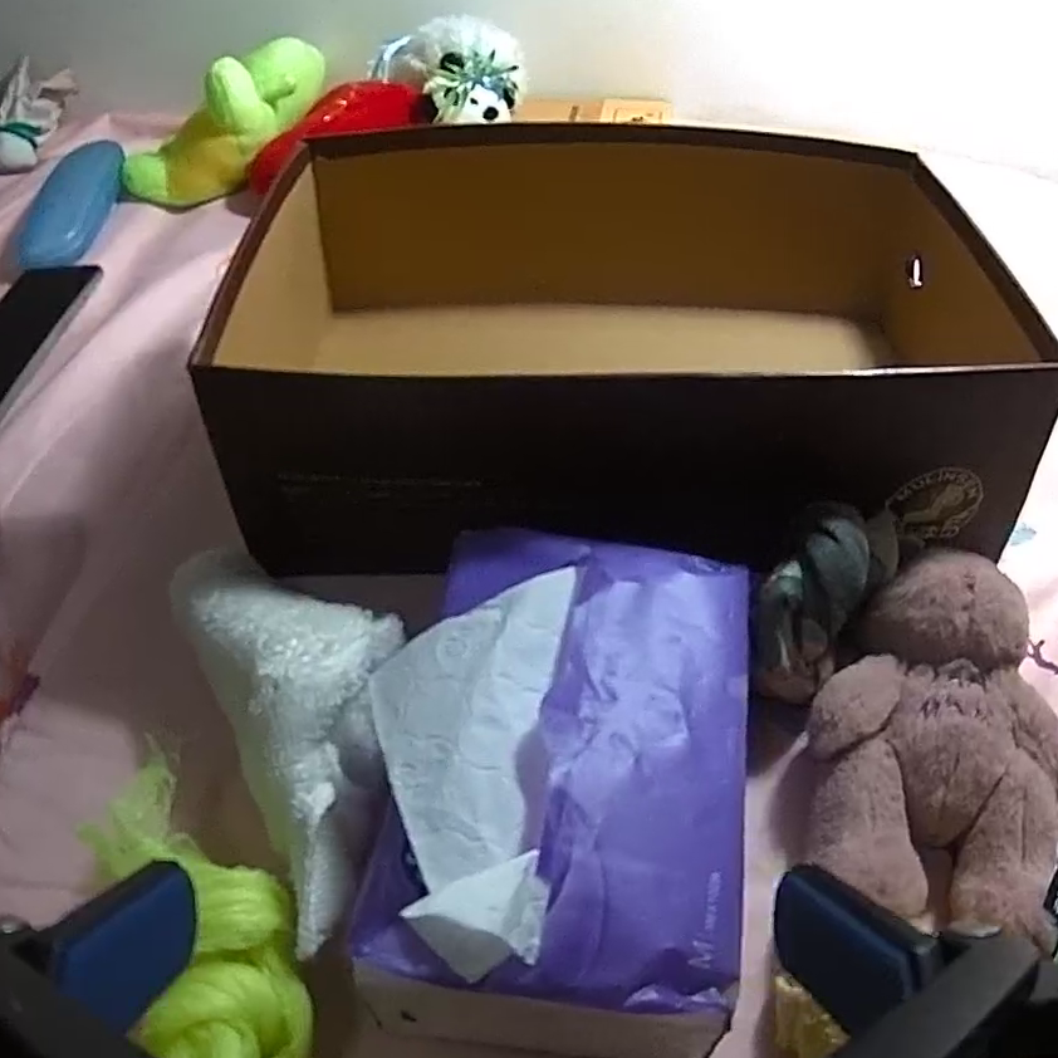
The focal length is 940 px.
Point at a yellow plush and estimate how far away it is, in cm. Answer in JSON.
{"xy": [256, 96], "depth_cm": 57.9}
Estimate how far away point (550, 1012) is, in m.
0.23
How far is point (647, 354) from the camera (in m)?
0.47
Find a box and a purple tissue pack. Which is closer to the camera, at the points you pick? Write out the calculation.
Box: at (669, 334), depth ≈ 47.9 cm
Purple tissue pack: at (633, 975), depth ≈ 21.7 cm
Depths: 21.7 < 47.9
Answer: purple tissue pack
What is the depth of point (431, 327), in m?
0.49
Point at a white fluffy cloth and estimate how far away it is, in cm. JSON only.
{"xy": [284, 657], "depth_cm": 29.0}
